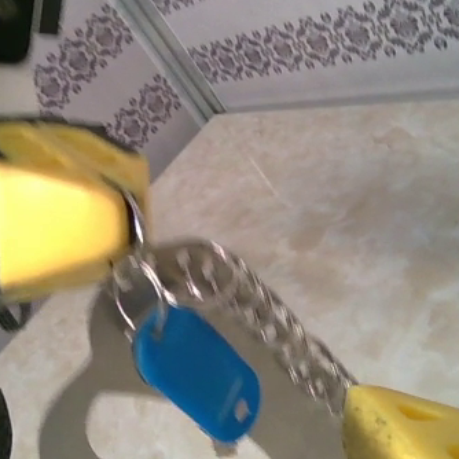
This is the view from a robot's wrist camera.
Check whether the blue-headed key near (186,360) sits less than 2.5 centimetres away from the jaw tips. no
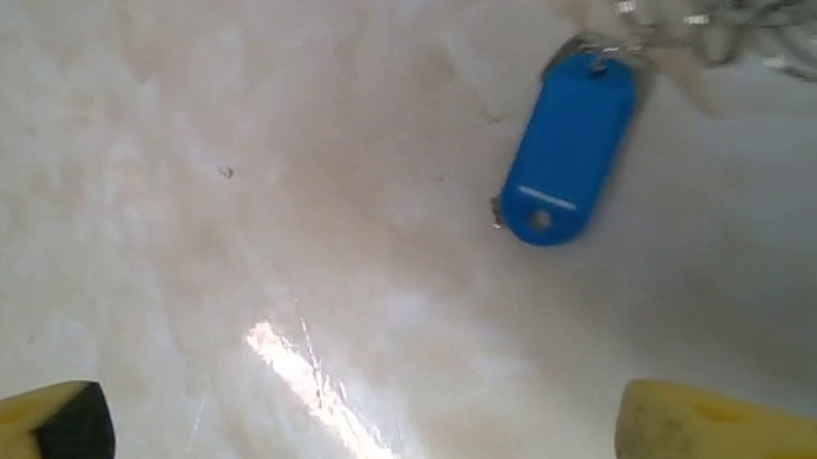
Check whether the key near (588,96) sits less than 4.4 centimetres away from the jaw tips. no
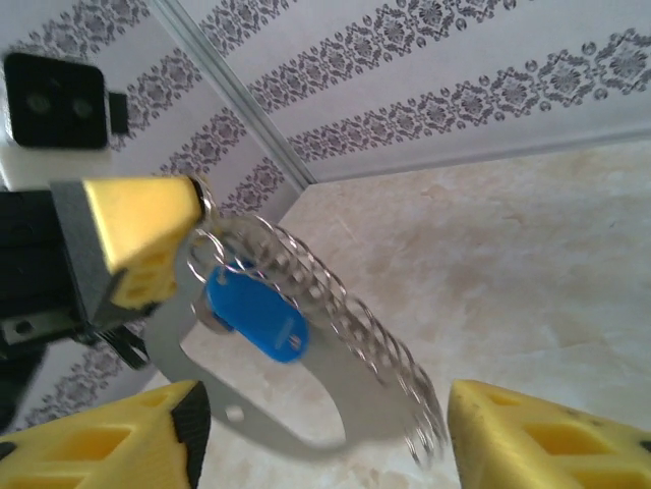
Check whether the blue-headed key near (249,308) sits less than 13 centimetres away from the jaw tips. yes
